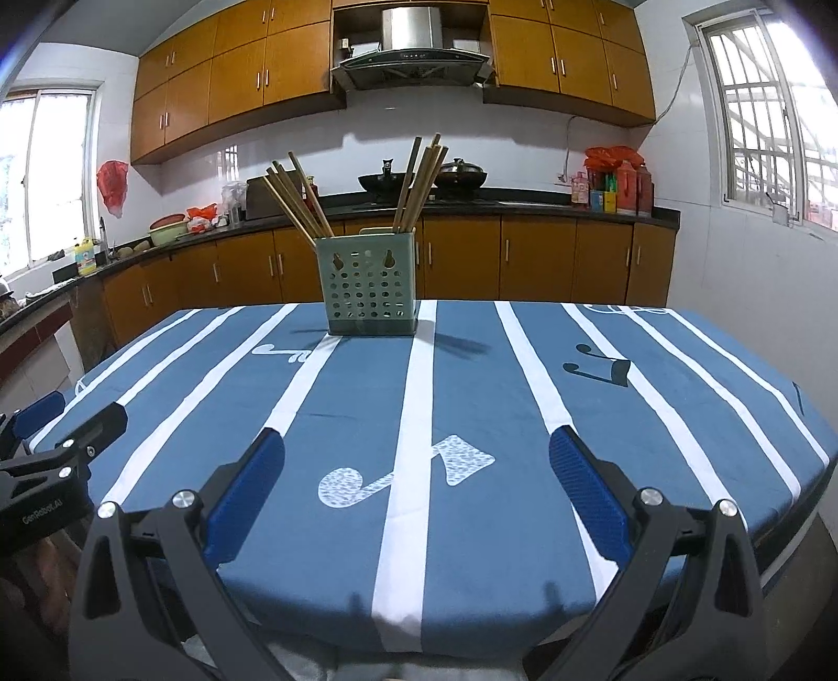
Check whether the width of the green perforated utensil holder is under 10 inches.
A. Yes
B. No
A.

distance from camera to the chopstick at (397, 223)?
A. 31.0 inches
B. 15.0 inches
B.

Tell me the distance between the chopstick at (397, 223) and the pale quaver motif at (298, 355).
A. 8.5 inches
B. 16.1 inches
A.

